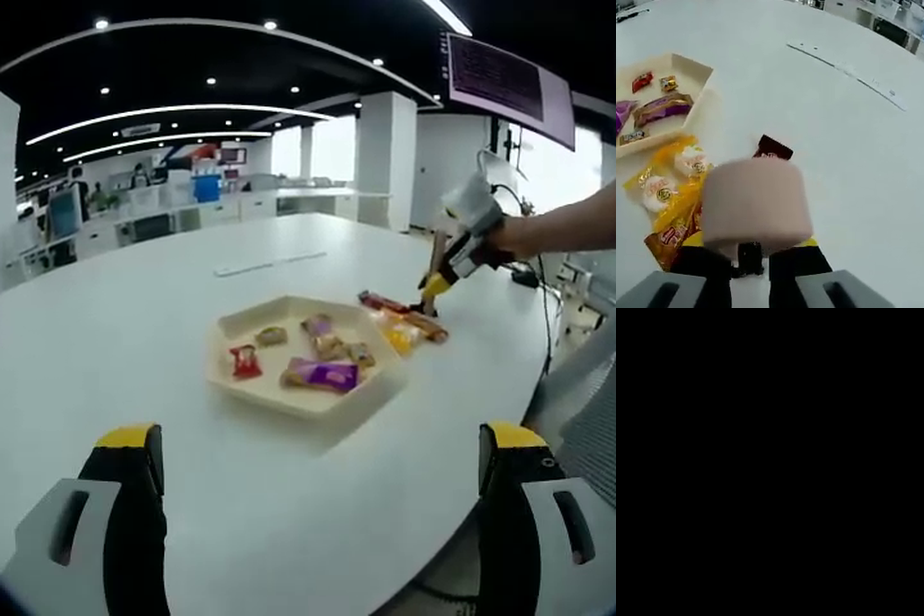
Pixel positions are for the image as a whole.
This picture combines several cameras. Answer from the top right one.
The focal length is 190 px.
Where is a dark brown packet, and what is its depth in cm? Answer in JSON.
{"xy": [773, 146], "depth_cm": 19.8}
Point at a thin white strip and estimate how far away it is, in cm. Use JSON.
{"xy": [849, 76], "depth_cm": 32.2}
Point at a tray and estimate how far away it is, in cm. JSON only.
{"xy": [685, 70], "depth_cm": 28.0}
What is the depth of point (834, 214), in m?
0.165
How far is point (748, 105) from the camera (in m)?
0.254
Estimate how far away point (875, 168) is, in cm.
19.7
